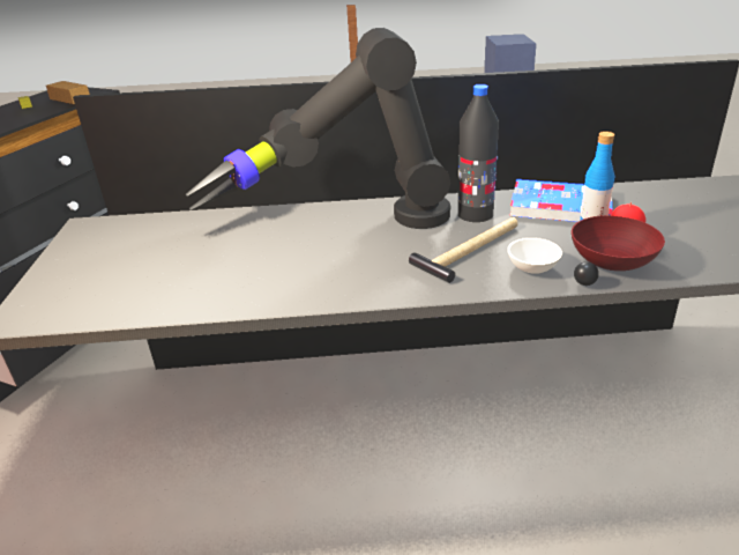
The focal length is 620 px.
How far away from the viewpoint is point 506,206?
1552 mm

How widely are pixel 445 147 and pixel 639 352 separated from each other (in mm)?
1016

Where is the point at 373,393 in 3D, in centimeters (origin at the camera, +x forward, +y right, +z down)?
(204.8, 1.4, 38.1)

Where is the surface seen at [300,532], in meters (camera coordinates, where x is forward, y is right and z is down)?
(1.621, -0.177, 0.659)

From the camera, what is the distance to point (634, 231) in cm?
133.2

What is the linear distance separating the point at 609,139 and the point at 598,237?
0.21 m

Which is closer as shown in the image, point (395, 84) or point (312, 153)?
point (395, 84)

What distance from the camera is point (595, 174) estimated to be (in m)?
1.33

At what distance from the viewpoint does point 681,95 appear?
1786 millimetres

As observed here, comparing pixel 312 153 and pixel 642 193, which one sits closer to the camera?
pixel 312 153

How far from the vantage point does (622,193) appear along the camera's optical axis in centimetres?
158.1

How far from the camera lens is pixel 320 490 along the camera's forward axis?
1729 mm

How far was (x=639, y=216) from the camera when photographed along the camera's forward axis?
134.5 cm

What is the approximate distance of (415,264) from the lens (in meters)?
1.31

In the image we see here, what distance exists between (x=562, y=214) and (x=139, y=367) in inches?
61.39

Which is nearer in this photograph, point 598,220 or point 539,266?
point 539,266

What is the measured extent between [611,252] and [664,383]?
2.974ft
